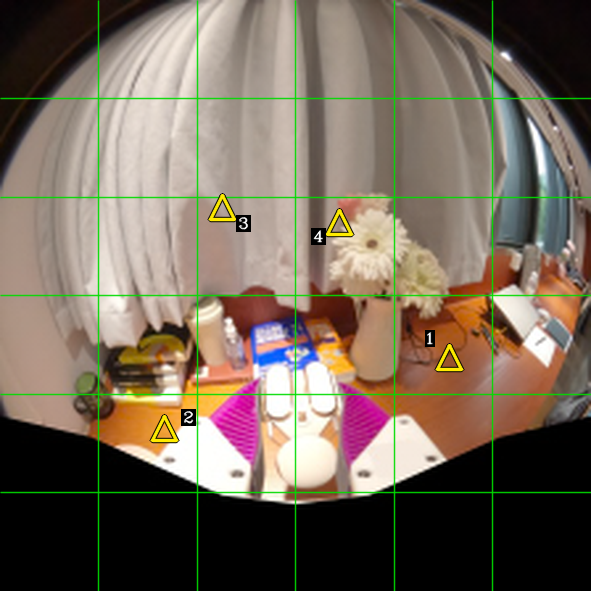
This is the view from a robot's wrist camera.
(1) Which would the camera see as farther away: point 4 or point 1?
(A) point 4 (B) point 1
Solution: B
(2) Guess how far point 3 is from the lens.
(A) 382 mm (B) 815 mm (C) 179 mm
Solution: A
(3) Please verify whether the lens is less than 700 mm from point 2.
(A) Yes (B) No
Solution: A
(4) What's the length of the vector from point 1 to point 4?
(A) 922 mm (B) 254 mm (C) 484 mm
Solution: C
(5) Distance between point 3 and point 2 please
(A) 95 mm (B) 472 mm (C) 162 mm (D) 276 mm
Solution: B
